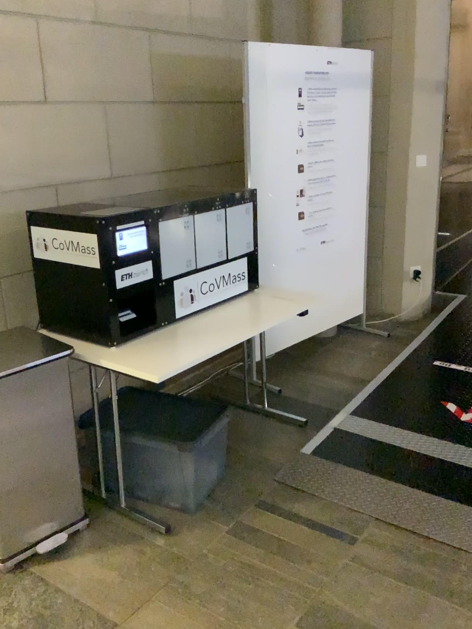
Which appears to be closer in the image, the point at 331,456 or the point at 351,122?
the point at 331,456

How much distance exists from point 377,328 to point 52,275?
2755 mm

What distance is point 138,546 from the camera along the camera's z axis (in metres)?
2.38

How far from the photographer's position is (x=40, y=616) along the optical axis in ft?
6.72

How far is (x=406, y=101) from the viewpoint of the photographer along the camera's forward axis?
4.26 metres

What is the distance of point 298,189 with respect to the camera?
12.2 ft

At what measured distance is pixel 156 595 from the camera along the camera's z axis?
212 cm

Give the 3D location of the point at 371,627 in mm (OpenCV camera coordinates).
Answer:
(424, 980, 1981)

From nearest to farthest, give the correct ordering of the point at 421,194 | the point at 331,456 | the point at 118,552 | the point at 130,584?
1. the point at 130,584
2. the point at 118,552
3. the point at 331,456
4. the point at 421,194

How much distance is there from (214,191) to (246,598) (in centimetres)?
249

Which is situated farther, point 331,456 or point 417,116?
point 417,116

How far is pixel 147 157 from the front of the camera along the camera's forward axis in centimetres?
359

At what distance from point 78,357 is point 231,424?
1168 millimetres

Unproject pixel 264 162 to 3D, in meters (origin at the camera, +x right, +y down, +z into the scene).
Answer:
(0.16, -0.86, 3.49)

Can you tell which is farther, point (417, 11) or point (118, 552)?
point (417, 11)

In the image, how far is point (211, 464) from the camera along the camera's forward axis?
261cm

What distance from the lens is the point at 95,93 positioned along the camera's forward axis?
3194 millimetres

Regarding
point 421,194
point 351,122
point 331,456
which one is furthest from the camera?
point 421,194

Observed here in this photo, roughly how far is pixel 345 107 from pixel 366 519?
2.63 m

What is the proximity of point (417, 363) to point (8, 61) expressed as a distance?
2804 millimetres

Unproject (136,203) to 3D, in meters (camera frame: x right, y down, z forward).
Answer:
(-0.55, -0.61, 3.37)

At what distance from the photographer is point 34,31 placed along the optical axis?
2833 mm

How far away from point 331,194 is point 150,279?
1.89 meters
